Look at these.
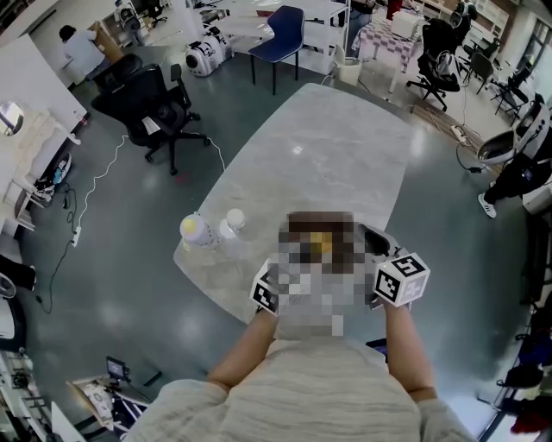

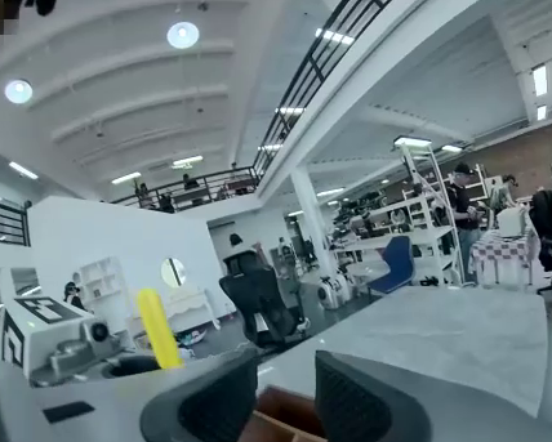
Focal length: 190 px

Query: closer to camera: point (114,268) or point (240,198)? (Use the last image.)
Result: Point (114,268)
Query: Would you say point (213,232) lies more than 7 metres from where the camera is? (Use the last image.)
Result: Nope
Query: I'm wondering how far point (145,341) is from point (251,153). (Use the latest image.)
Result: 7.14 metres
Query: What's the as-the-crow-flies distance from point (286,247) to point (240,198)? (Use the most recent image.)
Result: 2.08 metres
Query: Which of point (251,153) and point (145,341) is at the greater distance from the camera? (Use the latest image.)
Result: Point (251,153)
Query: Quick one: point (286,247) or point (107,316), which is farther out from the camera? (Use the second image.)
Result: Point (286,247)
